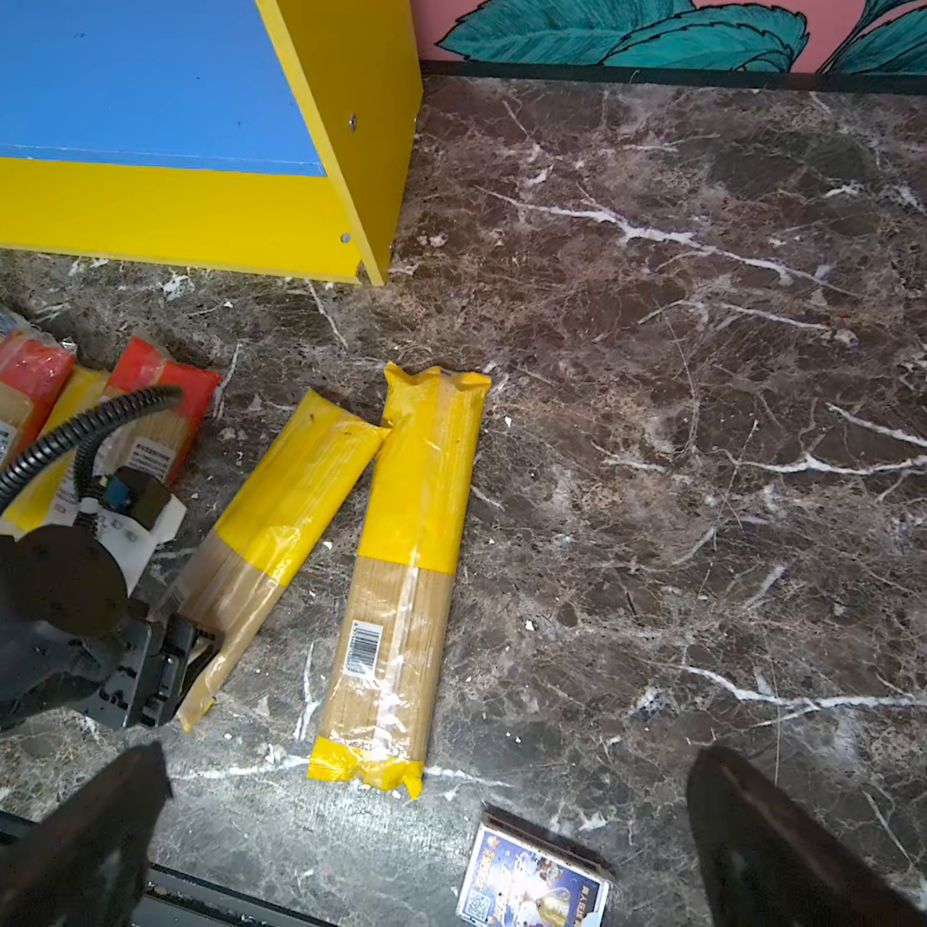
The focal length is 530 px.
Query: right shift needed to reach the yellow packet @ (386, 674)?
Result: No
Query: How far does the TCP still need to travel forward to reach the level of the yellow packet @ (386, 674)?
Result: 22.8 cm
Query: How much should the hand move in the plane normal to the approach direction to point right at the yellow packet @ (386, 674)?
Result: 3.0 cm left; 21.7 cm down
